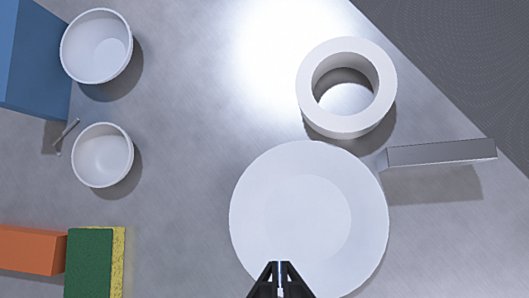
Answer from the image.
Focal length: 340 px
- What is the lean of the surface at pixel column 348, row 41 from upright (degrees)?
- Roughly 90°.
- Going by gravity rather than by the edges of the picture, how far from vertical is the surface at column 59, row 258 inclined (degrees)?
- Roughly 0°.
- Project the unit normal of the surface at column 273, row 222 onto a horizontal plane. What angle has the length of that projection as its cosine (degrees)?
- Roughly 90°.
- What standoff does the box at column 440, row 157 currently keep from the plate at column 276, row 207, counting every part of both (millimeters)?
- Roughly 9 mm.
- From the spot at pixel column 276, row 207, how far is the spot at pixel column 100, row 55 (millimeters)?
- Roughly 344 mm.
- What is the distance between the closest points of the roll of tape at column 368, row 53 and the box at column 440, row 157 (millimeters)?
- Roughly 30 mm.
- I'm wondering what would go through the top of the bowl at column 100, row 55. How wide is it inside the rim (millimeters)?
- Roughly 104 mm.
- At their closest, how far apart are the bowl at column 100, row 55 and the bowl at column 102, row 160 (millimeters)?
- Roughly 54 mm.
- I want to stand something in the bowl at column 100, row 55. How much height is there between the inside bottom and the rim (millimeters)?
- Roughly 32 mm.
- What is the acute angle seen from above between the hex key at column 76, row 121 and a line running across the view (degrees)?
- Roughly 43°.
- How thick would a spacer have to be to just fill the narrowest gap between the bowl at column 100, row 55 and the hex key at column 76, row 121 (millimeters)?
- Roughly 57 mm.
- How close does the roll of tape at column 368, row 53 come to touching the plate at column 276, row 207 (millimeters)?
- Roughly 10 mm.
